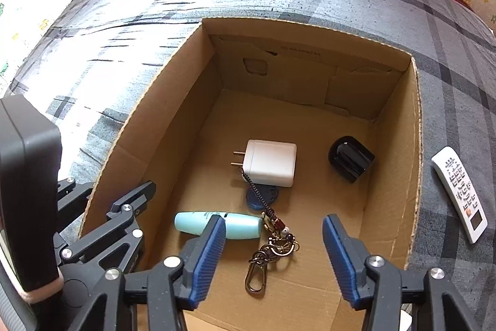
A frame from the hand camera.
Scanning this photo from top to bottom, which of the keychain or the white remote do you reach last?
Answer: The keychain
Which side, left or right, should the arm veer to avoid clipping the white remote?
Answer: Left
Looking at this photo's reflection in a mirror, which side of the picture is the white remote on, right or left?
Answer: Left
